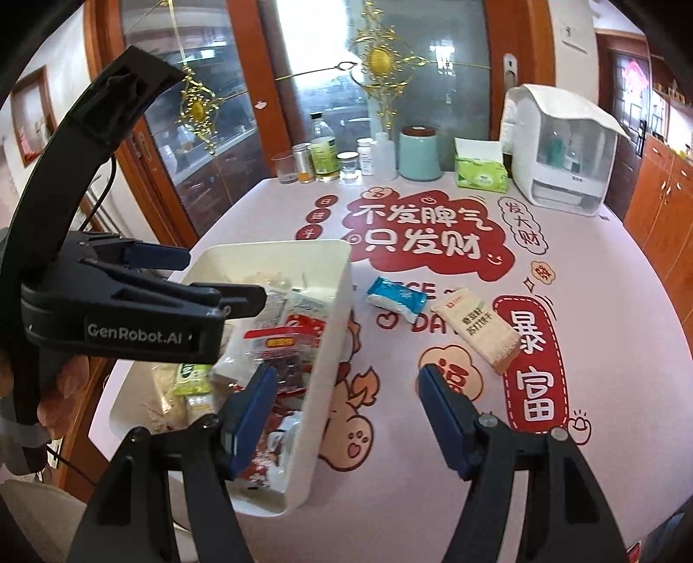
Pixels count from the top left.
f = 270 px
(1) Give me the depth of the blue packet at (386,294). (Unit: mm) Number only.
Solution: 350
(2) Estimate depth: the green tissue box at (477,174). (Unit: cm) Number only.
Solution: 52.9
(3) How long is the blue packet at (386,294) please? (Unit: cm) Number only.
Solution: 7.7
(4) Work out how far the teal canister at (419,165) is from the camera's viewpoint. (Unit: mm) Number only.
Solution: 580
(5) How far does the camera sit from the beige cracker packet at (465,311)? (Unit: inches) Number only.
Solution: 12.5
